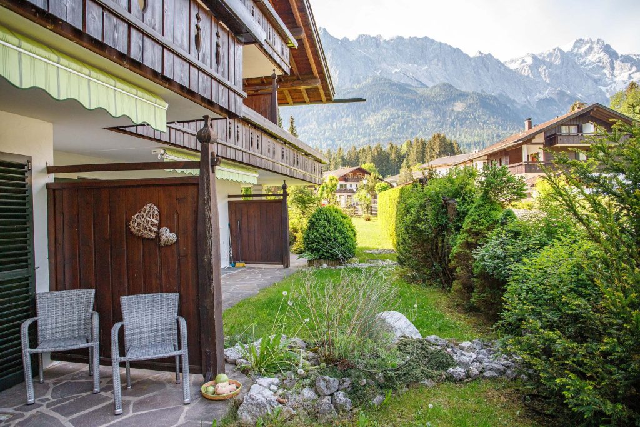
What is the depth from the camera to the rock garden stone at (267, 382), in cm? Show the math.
Edges: (254, 382), (280, 383)
Actual size parallel to the image plane ≈ 25.4 cm
Size in the image = √((280 - 254)² + (383 - 382)²) = 26 px
Focal length ≈ 400 px
Depth = focal length × actual size / size in the image = 400 × 25.4 / 26 = 390.8 cm
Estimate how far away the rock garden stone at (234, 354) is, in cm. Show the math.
Edges: (224, 355), (242, 355)
Actual size parallel to the image plane ≈ 22.1 cm
Size in the image = 242 - 224 = 18 px
Depth = focal length × actual size / size in the image = 400 × 22.1 / 18 = 491.1 cm
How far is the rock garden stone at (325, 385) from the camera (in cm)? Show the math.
Edges: (315, 385), (339, 385)
Actual size parallel to the image plane ≈ 23.7 cm
Size in the image = 339 - 315 = 24 px
Depth = focal length × actual size / size in the image = 400 × 23.7 / 24 = 395.0 cm
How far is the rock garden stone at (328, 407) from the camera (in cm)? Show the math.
Edges: (322, 396), (328, 418)
Actual size parallel to the image plane ≈ 20.6 cm
Size in the image = √((328 - 322)² + (418 - 396)²) = 23 px
Depth = focal length × actual size / size in the image = 400 × 20.6 / 23 = 358.3 cm
